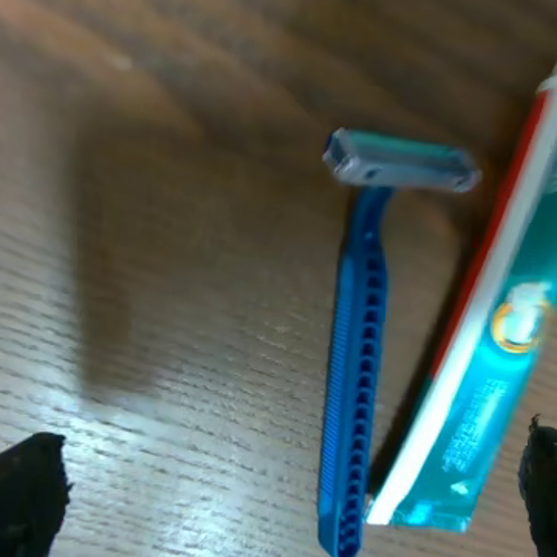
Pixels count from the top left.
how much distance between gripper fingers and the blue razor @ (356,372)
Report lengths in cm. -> roughly 4 cm
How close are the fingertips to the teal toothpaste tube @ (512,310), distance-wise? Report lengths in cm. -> roughly 7 cm
